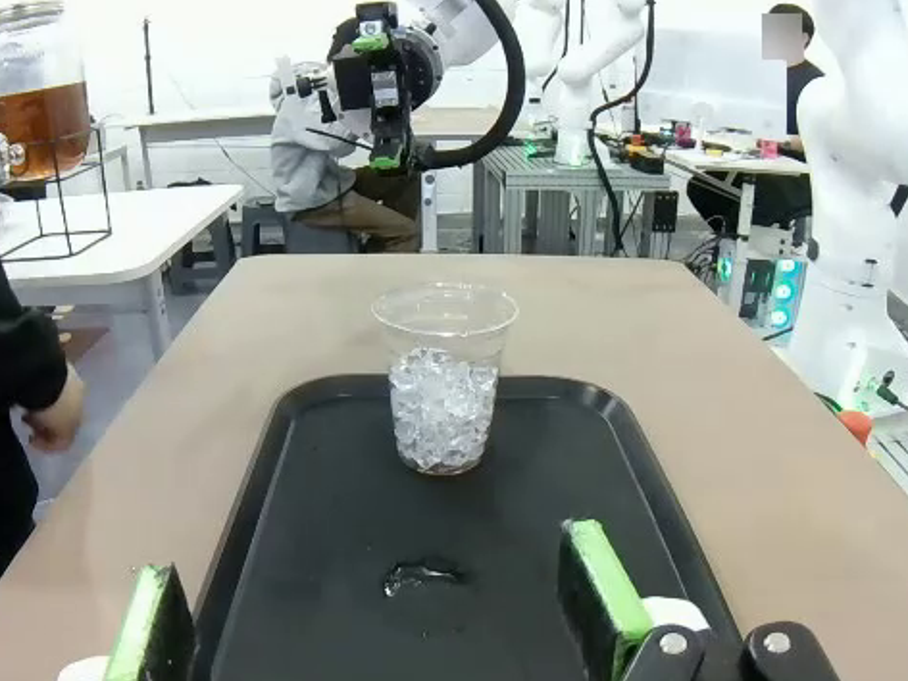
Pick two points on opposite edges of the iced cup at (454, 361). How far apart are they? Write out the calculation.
True size ≈ 12.3 cm
Endpoints: (441, 283), (473, 465)
Size in the image = sqrt((473 - 441)^2 + (465 - 283)^2) = 185 px
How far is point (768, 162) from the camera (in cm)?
216.4
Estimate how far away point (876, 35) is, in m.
0.532
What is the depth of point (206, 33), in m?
3.550
